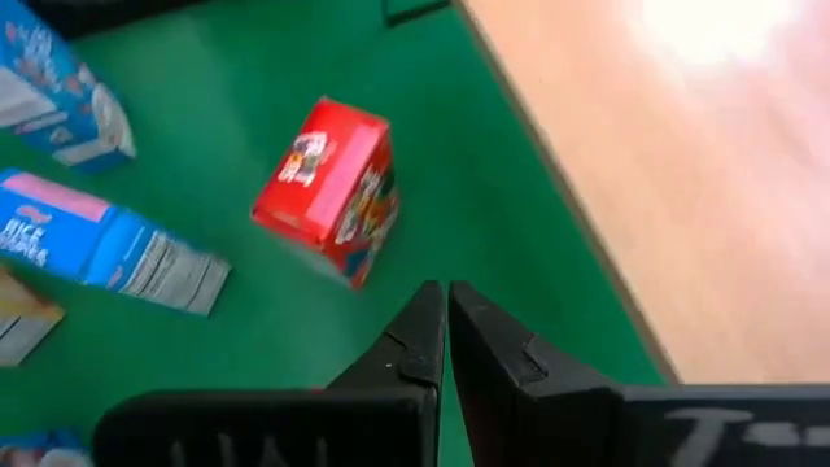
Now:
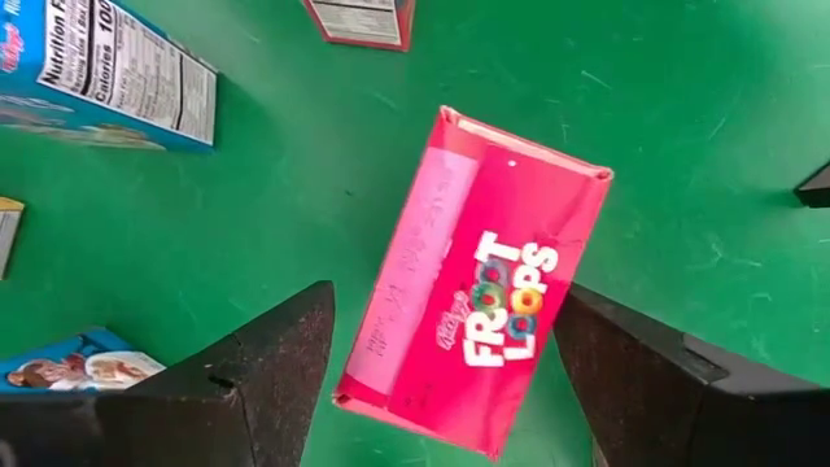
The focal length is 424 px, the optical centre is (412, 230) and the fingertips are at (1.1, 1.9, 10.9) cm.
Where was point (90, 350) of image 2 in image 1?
[51, 445]
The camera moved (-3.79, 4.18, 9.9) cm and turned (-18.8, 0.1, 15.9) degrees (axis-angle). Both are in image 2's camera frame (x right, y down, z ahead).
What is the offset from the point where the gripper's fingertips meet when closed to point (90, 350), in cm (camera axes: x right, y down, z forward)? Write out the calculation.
In image 1: (51, 445)
Lens distortion: small
Corrected for the turn = (51, 445) rotated by (18.8, -0.1, -15.9) degrees = (142, 368)
Parallax in x = 142 - 90 = 52 px
Pixels from centre = 142 - 412 = -270 px
Depth = (focal length * move right - pixels from centre * move ahead) / parallax = (424 * (-3.79) - (-270) * 9.9) / 52 = (-1606.96 - (-2673)) / 52 = 1066.04 / 52 = 20.5 cm
Right of the camera ~ -15.8 cm
Down from the camera ~ 5.9 cm
From the fingertips = (right, down, depth) - fingertips = (-15.8, 5.9, 20.5) - (1.1, 1.9, 10.9) = (-16.9, 4.0, 9.6) cm
Between the fingers? no
